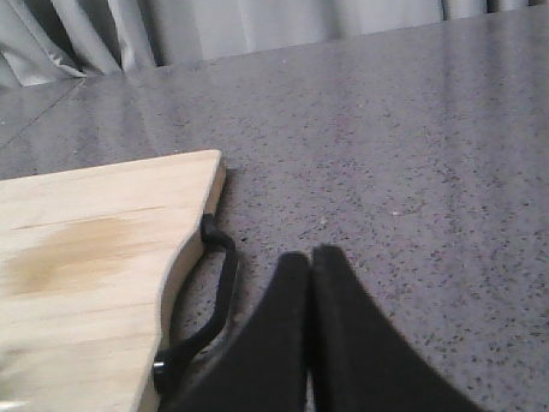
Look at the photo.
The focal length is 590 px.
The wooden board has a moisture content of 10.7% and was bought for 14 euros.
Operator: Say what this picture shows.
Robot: A pale wooden board with a black curved piece along its edge lies on a dark speckled surface, with dark gripper fingers reaching in from the bottom.
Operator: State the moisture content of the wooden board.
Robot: The wooden board's moisture content is 10.7%.
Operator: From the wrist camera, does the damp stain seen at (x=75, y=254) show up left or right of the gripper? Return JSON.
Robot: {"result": "left"}
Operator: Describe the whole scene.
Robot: A dark, speckled, stone-like surface fills most of the view, with a pale wooden board on the left that has a darker patch on it and a black curved piece at its edge. Blurry dark gripper fingers come in from the bottom centre. Along the top is a paler grey and white background.
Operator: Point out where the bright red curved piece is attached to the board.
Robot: The curved piece at the board's right edge is black, not red.
